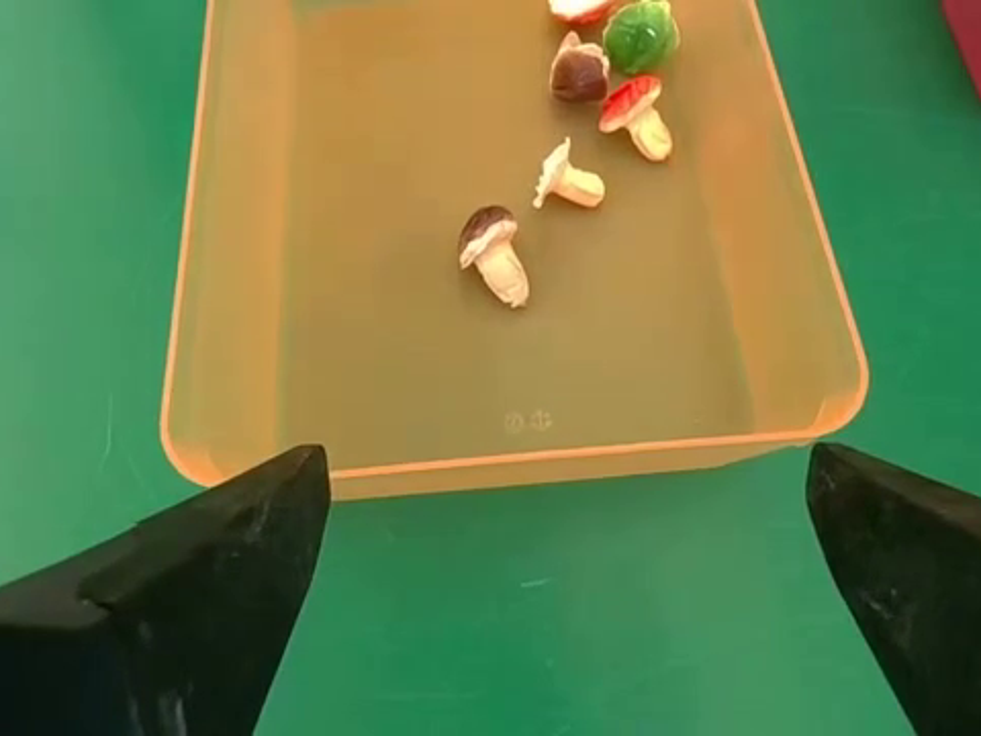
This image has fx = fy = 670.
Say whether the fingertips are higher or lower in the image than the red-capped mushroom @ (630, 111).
lower
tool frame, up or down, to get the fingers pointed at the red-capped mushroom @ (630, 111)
up
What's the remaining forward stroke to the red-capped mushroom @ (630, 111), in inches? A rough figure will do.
approx. 8 in
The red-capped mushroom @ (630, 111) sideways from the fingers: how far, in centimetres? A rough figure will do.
4 cm right
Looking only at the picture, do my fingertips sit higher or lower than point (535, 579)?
higher
